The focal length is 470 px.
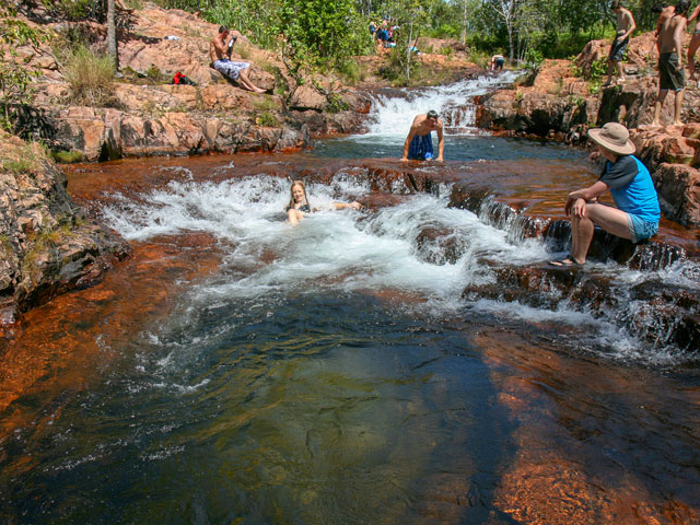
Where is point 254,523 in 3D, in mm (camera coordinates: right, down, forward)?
(-490, 1332, 2374)

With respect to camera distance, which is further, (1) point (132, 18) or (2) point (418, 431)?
(1) point (132, 18)

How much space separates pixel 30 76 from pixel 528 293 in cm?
1011

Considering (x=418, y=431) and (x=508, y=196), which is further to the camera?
(x=508, y=196)

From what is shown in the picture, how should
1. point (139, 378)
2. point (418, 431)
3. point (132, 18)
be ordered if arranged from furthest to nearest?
1. point (132, 18)
2. point (139, 378)
3. point (418, 431)

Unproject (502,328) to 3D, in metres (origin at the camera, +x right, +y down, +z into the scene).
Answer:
(1.41, 0.62, 4.37)

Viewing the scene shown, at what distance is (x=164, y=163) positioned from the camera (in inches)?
392

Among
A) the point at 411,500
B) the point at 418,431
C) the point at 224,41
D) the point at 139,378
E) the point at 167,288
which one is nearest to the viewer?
the point at 411,500

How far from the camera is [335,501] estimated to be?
8.17 feet

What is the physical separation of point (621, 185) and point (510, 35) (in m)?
29.2

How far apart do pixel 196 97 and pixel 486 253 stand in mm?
9655

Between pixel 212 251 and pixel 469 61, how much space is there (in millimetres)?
27096

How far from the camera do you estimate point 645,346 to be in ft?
13.4

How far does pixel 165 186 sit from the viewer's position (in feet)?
27.7

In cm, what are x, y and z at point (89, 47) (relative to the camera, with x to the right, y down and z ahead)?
(-783, -644, 1383)

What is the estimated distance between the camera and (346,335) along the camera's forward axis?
431 centimetres

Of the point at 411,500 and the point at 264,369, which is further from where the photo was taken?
the point at 264,369

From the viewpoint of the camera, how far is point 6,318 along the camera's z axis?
422 cm

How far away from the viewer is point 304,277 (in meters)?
5.68

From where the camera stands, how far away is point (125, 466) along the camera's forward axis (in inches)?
107

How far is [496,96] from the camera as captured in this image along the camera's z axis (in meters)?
16.9

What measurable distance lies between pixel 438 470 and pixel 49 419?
8.43 ft

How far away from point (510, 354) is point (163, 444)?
271 cm
